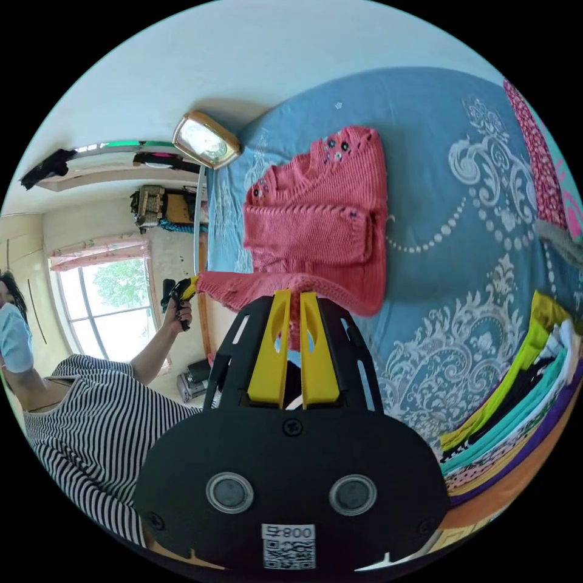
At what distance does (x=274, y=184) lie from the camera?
55.0 cm

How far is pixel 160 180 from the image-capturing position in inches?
58.51

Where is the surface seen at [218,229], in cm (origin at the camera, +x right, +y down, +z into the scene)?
(-51.0, -44.9, 103.9)

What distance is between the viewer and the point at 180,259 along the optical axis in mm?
3038

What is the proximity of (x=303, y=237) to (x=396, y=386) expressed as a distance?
0.486 meters

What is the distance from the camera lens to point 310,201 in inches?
17.08

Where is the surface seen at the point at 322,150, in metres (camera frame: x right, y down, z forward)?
(0.086, -0.426, 0.387)

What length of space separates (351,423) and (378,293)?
375 millimetres

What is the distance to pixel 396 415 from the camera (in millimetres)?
359

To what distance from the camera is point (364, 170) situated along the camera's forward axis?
308 millimetres

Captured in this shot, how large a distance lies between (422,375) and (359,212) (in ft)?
1.357

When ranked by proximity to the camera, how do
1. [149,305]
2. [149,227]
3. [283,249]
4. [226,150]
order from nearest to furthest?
[283,249] → [226,150] → [149,227] → [149,305]

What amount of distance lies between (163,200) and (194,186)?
510 mm

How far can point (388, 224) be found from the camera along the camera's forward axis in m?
0.342

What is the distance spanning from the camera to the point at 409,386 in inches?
13.46

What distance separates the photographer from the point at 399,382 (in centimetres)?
36.3

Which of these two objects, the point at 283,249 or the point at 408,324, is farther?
the point at 283,249

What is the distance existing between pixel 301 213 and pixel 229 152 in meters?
0.751

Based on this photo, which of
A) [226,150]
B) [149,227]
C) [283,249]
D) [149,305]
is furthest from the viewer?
[149,305]

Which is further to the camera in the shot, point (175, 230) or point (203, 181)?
point (175, 230)

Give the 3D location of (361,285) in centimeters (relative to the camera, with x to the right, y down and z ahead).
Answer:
(16.5, -2.5, 39.3)

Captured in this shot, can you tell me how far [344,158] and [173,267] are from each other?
147.31 inches

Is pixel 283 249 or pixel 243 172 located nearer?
pixel 283 249
